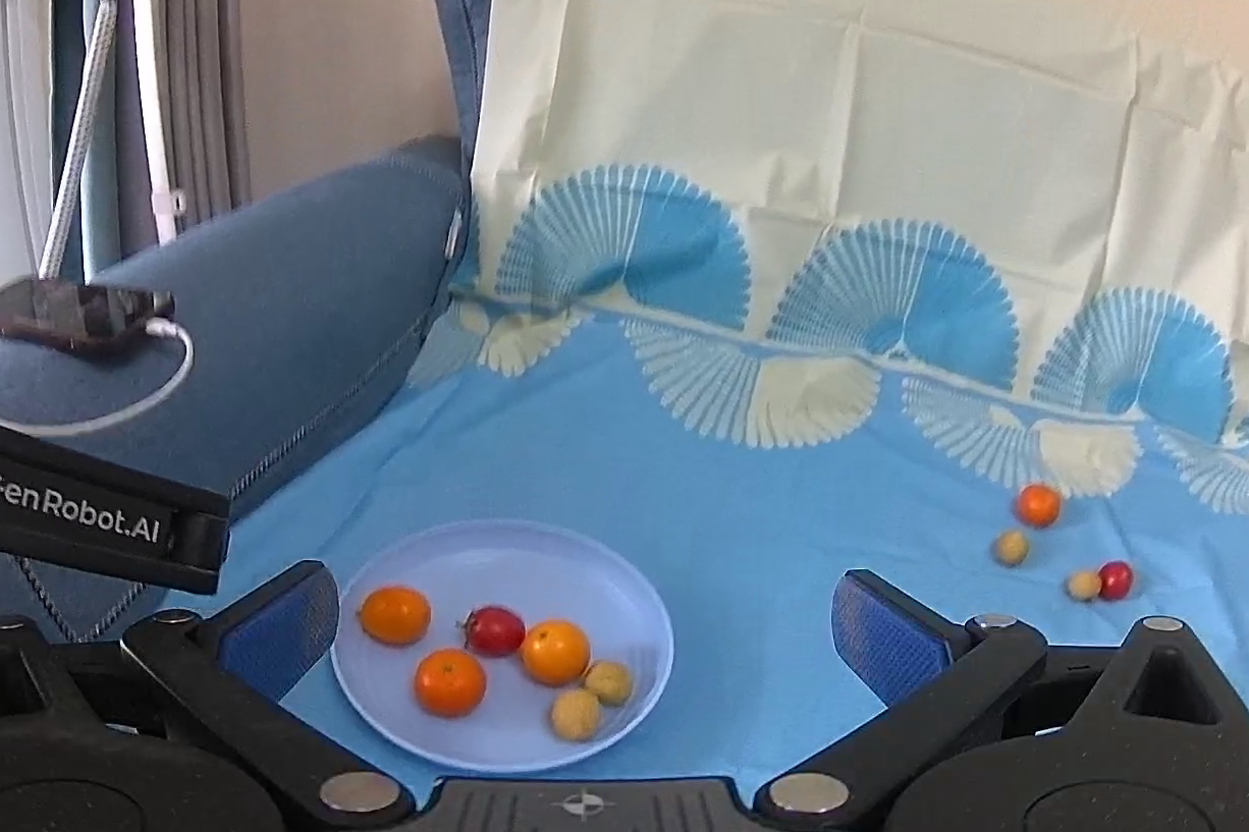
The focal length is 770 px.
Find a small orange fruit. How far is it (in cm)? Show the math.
Pixel: (556, 654)
Edge pixels: (519, 653), (590, 653)
Size in pixels = 590 - 519 = 71 px
Real size ≈ 3.9 cm
Depth = focal length · real size / size in pixels = 770 · 3.9 / 71 = 42.3 cm
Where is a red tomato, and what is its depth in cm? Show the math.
Pixel: (494, 631)
Edge pixels: (463, 631), (525, 631)
Size in pixels = 525 - 463 = 62 px
Real size ≈ 3.5 cm
Depth = focal length · real size / size in pixels = 770 · 3.5 / 62 = 43.5 cm
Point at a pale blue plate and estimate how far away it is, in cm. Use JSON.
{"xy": [540, 571], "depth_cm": 47.8}
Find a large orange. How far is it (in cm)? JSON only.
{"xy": [449, 681], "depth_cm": 37.2}
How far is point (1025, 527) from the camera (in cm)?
54.7
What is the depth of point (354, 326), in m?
0.622
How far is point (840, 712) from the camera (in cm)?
39.8
